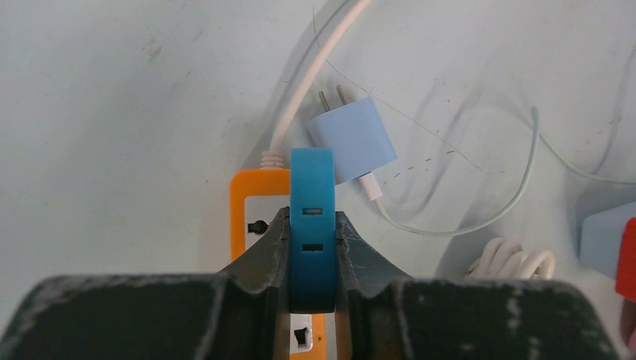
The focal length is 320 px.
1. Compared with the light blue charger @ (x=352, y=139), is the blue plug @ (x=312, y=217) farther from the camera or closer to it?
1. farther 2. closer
2
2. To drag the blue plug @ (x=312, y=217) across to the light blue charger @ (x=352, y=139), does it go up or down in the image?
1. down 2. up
2
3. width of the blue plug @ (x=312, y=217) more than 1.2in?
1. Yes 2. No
2
